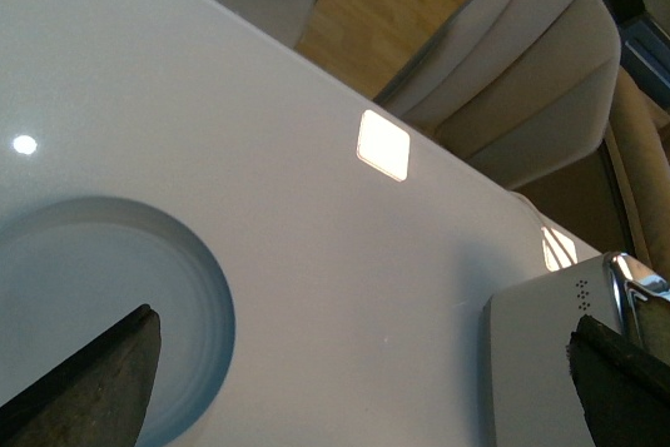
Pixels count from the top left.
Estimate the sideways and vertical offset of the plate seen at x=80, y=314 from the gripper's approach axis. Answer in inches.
7.2 inches left, 6.8 inches down.
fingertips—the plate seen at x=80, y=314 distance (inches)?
12.8 inches.
